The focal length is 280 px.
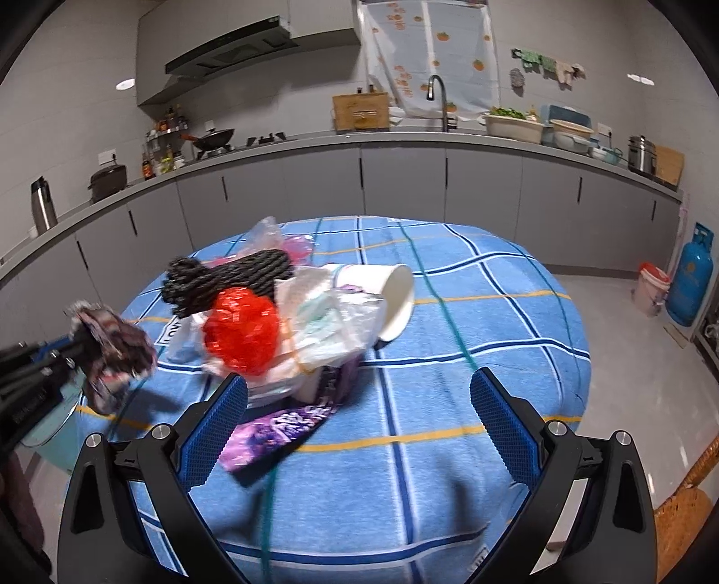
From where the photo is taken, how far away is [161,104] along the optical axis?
155.4cm

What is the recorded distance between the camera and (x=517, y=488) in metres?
0.120

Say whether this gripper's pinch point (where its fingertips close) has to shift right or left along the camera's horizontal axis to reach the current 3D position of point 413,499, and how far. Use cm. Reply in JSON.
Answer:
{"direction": "right", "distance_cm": 3.0}

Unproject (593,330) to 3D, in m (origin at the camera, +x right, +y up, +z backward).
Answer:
(1.197, -0.180, -1.007)

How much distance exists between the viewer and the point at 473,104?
4.823 ft

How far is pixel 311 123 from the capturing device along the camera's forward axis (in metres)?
1.685

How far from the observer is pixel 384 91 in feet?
4.666

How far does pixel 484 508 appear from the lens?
4.41 inches

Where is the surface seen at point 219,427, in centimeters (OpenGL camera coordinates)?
(-4.9, -4.7, -8.2)

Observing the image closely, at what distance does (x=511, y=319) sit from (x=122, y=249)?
1.708m

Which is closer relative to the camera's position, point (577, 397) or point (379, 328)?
point (379, 328)

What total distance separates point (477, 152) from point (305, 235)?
1.136 metres

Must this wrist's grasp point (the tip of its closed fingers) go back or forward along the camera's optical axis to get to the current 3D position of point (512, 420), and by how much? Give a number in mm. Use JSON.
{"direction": "back", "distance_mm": 57}

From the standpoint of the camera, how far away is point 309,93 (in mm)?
1560

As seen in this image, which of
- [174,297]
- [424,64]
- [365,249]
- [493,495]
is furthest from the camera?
[424,64]

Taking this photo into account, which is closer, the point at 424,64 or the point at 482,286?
the point at 482,286

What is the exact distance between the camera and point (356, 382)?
218mm

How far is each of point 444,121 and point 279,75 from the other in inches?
48.26

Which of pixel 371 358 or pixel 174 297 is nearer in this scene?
pixel 174 297

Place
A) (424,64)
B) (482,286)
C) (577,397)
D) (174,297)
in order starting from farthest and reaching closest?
(424,64)
(482,286)
(577,397)
(174,297)

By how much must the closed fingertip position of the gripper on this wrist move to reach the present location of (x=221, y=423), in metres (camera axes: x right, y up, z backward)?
(-0.050, -0.010, 0.045)

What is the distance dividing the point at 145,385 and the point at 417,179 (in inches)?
54.62

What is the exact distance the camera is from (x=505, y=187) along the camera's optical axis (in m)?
1.226

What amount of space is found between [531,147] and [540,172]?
0.147 metres

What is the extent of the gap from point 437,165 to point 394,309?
123.7 cm

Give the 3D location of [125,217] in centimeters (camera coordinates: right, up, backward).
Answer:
(-128.3, 42.9, -110.4)

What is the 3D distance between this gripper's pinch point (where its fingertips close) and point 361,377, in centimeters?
9.8
